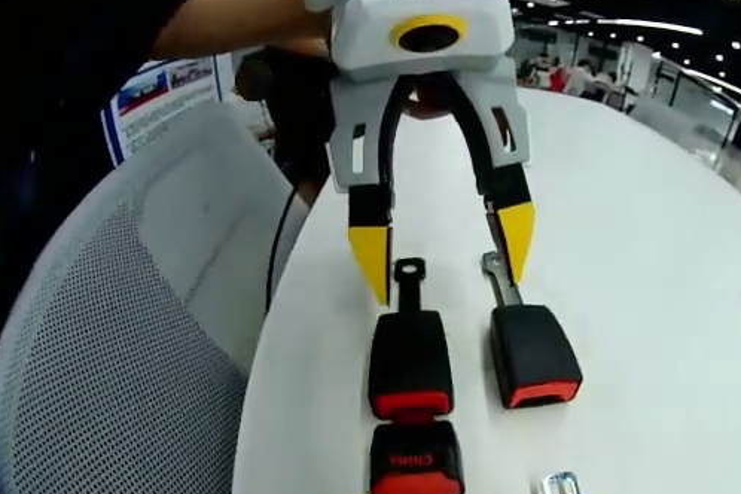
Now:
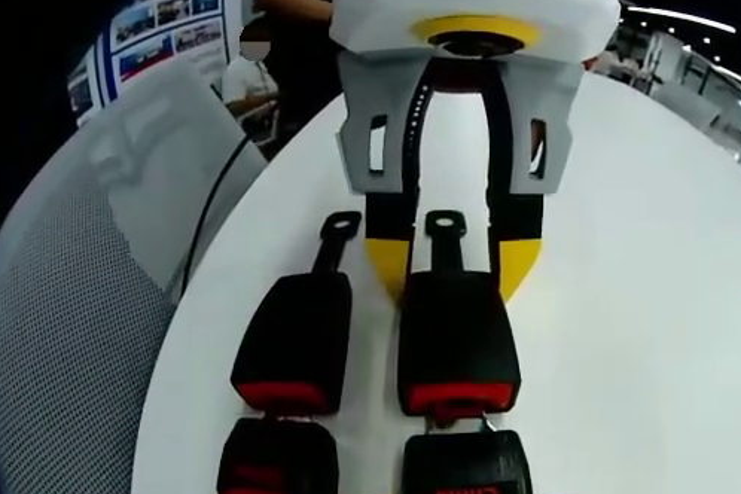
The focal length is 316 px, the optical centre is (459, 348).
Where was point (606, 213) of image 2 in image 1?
[604, 241]
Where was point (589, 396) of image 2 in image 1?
[614, 382]
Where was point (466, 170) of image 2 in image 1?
hidden
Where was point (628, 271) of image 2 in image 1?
[628, 287]
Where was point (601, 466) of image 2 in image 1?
[630, 429]
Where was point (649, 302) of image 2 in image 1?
[646, 310]
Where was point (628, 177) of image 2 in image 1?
[618, 204]
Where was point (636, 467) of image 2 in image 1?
[654, 429]
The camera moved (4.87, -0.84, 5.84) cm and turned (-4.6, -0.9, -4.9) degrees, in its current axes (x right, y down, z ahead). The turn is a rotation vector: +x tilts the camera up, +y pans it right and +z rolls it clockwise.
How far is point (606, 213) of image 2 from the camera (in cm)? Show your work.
In image 1: (604, 241)
Lens distortion: too large to triangulate
Depth ~ 26.5 cm
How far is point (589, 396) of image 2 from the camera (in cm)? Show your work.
In image 1: (614, 382)
Lens distortion: too large to triangulate
Depth ~ 16.8 cm
